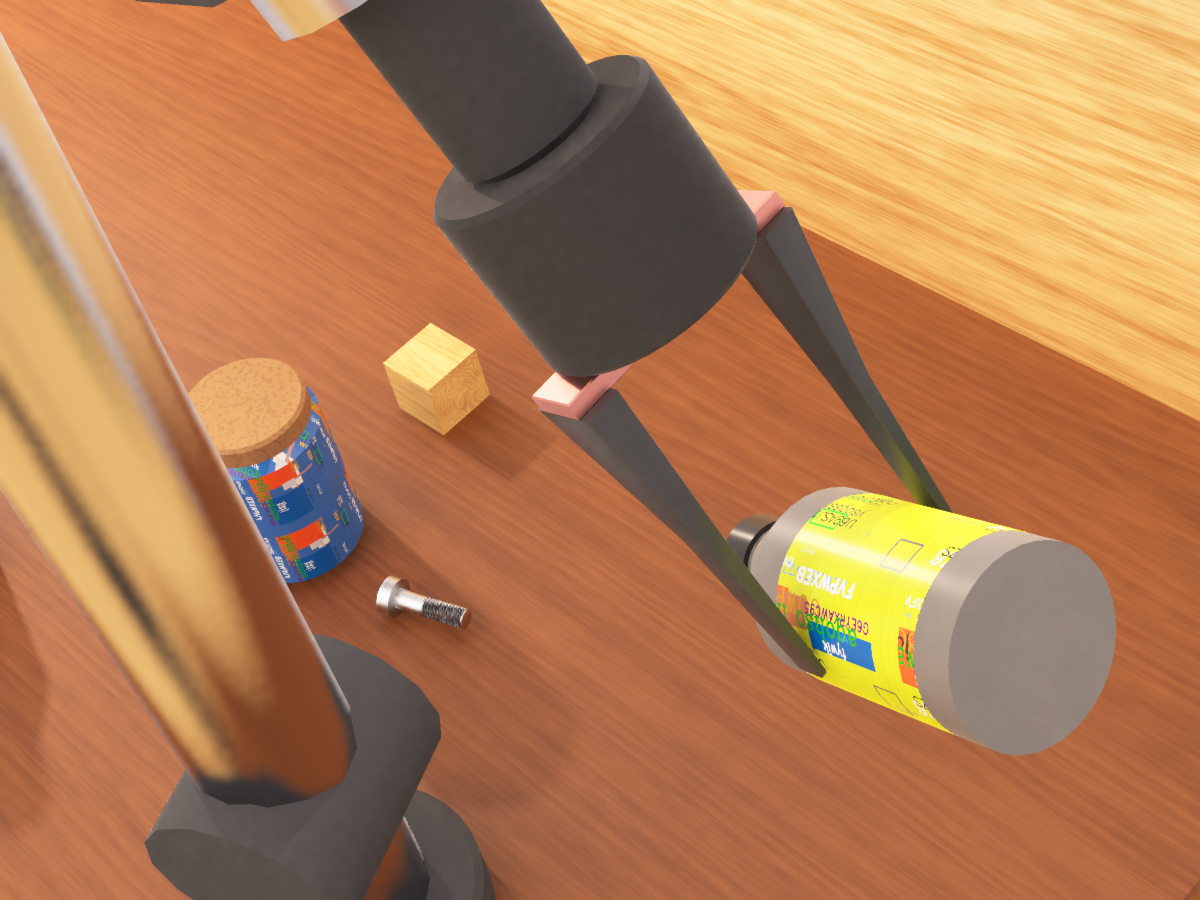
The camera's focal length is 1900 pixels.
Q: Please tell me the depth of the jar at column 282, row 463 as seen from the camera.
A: approx. 104 cm
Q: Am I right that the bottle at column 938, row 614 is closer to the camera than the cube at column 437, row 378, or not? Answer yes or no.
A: yes
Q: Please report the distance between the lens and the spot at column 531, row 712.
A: approx. 103 cm
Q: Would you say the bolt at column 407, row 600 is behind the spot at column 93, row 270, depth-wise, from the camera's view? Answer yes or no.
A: yes
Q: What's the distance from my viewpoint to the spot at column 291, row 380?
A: approx. 105 cm
